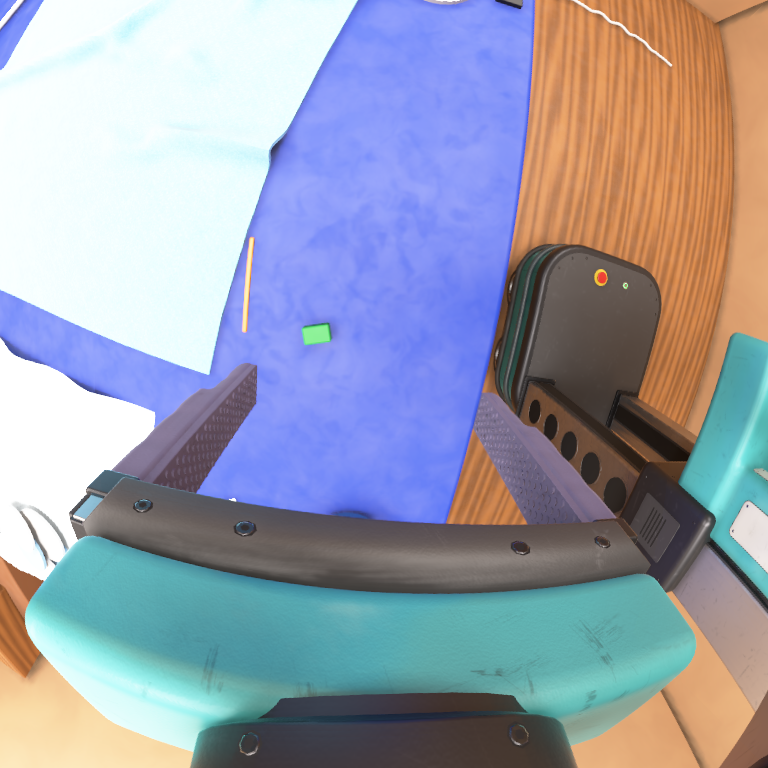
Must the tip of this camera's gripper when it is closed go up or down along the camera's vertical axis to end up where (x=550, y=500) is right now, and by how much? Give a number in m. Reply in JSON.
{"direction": "down", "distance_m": 0.034}

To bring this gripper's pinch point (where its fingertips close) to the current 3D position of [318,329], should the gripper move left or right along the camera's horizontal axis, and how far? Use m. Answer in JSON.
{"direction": "left", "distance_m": 0.061}

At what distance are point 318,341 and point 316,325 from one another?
0.017 meters

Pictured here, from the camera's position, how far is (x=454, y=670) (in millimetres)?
42

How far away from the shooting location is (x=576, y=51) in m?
0.845

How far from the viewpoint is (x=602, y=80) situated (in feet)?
2.903

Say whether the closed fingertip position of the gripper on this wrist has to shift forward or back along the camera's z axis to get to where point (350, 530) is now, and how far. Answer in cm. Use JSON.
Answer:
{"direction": "back", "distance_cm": 13.6}

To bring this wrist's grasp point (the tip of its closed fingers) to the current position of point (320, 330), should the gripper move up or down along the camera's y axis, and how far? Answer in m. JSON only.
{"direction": "up", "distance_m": 0.065}

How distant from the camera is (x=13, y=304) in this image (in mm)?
353

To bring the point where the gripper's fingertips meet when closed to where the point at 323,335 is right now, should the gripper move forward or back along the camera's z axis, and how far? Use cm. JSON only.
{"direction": "forward", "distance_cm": 18.1}

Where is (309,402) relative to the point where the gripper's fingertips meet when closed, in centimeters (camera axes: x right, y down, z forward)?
(-8.0, 1.4, 22.2)

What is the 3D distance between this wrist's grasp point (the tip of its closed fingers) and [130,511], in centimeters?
15.4

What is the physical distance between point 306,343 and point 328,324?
0.104ft

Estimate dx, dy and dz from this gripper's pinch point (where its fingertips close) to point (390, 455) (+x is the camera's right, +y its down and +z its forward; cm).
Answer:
(1.7, 8.2, 25.1)

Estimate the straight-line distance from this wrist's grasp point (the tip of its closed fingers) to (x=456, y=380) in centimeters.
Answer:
24.1

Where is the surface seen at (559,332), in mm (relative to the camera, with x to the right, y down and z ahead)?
(487, -143, 937)

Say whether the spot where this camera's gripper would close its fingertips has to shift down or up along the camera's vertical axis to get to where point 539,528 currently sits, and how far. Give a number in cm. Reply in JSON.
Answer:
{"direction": "down", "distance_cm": 2.7}

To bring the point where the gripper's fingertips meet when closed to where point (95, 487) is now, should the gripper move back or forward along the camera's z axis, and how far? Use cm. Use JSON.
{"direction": "back", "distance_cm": 13.2}

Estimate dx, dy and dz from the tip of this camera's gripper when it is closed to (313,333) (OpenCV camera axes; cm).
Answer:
(-6.7, -6.2, 18.0)

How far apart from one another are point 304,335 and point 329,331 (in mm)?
27
